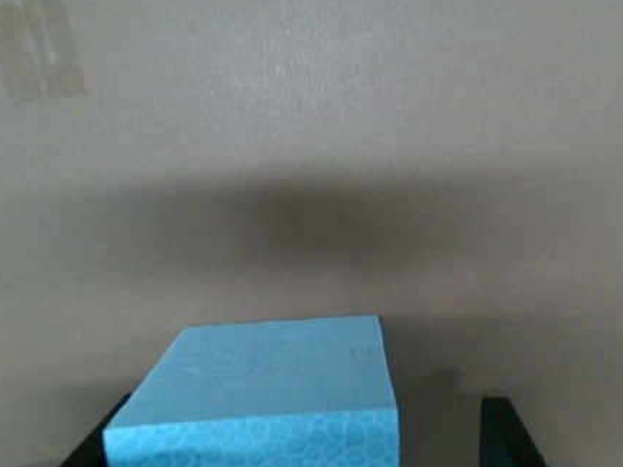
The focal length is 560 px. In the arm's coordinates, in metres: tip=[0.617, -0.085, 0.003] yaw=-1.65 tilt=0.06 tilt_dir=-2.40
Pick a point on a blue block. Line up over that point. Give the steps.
Blue block: pixel (265, 434)
Where the gripper would land: (319, 408)
Offset right in the picture ≈ -0.010 m
Offset up in the picture ≈ 0.020 m (measured in the arm's xy plane; from this camera angle, the point appears below the landing spot)
Picture right, in the arm's axes = (cos(yaw), sin(yaw)) = (cos(-1.65), sin(-1.65)) = (-0.079, -0.997)
Picture up, in the arm's axes = (-sin(yaw), cos(yaw)) = (0.997, -0.079)
Move = offset right * picture right + offset up * picture up = -0.010 * (-0.079, -0.997) + 0.020 * (0.997, -0.079) = (0.021, 0.008) m
Target = tip + move = (0.617, -0.085) + (0.021, 0.008) = (0.638, -0.077) m
Length of the move = sqrt(0.021^2 + 0.008^2) = 0.022 m
Lined up before moving (within 0.02 m)? 0.022 >= 0.02, so no
